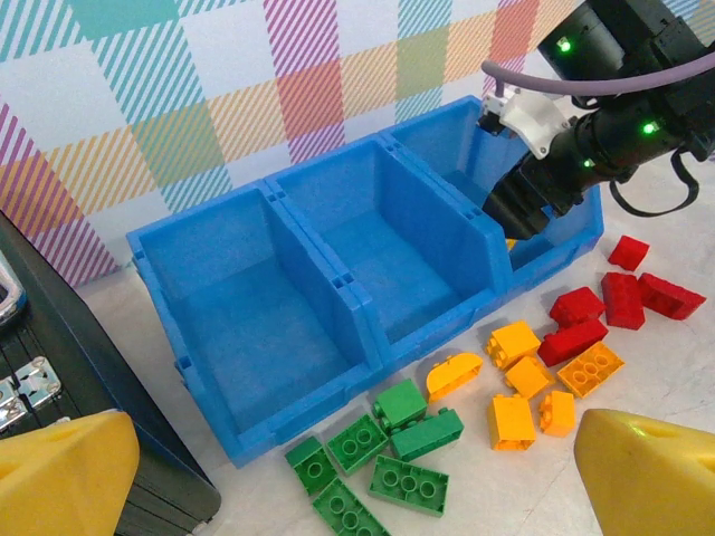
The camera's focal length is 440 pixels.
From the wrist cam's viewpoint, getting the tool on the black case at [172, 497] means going down.
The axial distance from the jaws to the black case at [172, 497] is 0.125 meters.
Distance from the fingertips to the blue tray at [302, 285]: 0.408 meters.
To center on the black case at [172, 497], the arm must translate left.
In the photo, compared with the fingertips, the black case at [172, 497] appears lower.
